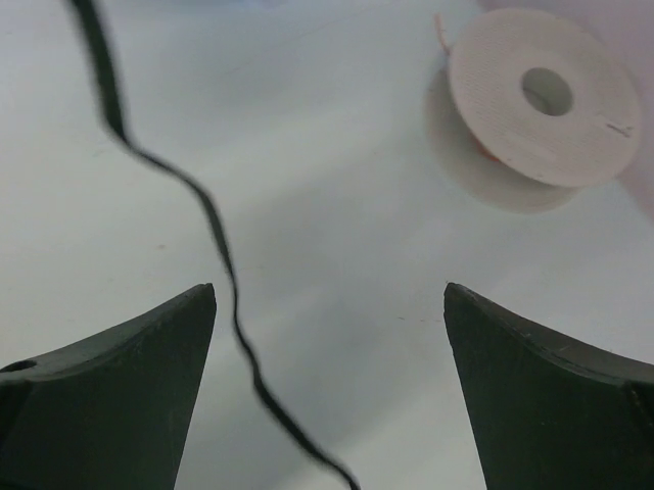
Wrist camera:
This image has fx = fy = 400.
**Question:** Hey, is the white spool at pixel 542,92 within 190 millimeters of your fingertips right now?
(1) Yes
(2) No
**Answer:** 2

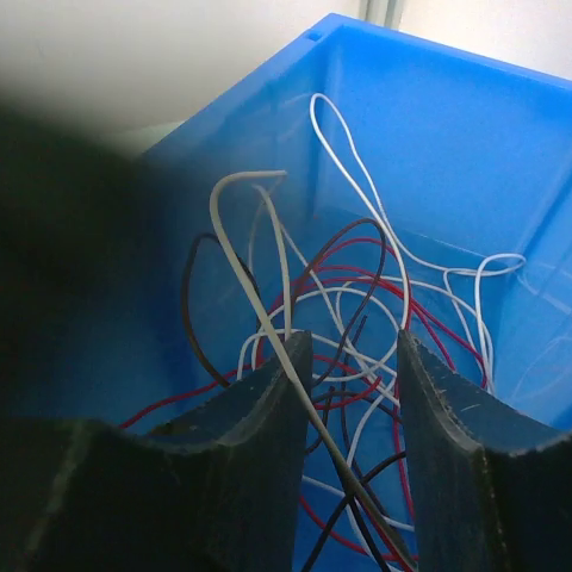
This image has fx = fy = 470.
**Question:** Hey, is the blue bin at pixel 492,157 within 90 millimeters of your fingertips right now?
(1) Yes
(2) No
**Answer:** 2

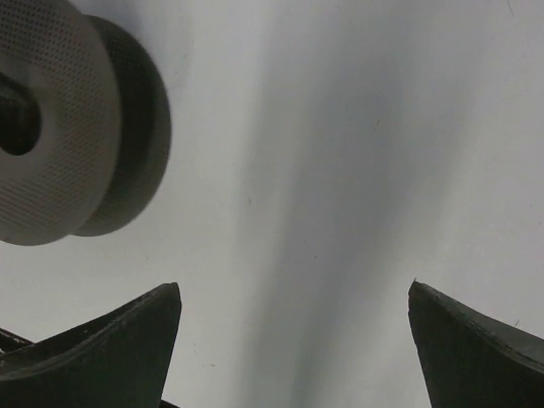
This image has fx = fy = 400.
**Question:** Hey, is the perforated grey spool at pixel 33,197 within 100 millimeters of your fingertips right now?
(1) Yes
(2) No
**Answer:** 2

